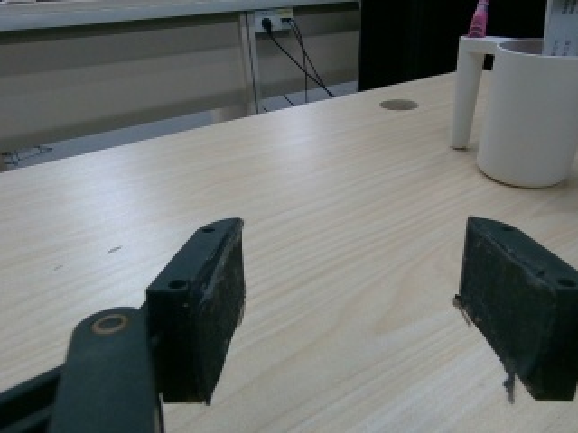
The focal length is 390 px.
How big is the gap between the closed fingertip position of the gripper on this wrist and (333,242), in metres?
0.14

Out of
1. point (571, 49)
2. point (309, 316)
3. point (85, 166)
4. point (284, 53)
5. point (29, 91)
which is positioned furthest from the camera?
point (284, 53)

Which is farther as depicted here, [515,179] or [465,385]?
[515,179]

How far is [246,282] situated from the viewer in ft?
0.73

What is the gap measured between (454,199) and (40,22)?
4.479 ft

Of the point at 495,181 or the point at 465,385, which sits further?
the point at 495,181

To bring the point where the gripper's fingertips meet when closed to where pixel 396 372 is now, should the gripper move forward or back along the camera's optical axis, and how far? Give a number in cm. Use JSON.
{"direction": "forward", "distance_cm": 5.2}

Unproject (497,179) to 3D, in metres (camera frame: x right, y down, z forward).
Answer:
(0.164, -0.029, 0.295)

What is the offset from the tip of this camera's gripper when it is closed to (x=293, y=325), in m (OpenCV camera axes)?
(-0.017, 0.046, 0.080)

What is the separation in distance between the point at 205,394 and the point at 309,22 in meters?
1.71

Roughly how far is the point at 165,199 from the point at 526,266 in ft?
0.92

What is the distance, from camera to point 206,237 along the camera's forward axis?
0.300 ft

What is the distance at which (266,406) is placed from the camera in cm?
15.7

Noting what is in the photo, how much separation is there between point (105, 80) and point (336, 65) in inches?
36.37

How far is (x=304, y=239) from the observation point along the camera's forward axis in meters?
0.25

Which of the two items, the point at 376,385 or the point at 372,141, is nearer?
the point at 376,385

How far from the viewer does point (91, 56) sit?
1313mm

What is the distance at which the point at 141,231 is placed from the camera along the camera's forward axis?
0.28 m

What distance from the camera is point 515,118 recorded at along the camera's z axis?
0.27 metres

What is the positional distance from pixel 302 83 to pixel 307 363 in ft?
5.42

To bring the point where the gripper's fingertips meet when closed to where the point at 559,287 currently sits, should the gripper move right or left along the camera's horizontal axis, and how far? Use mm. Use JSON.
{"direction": "right", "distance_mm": 27}

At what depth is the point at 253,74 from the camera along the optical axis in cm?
158.4

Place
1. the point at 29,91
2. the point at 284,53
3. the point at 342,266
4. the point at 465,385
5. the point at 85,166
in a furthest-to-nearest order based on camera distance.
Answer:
the point at 284,53
the point at 29,91
the point at 85,166
the point at 342,266
the point at 465,385

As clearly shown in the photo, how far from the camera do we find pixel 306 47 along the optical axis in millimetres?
1620

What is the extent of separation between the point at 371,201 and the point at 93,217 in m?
0.20

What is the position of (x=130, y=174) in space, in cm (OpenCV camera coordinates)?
(-14.0, -3.8, 36.3)

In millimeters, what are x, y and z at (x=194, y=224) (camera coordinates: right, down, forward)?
(-65, 6, 280)
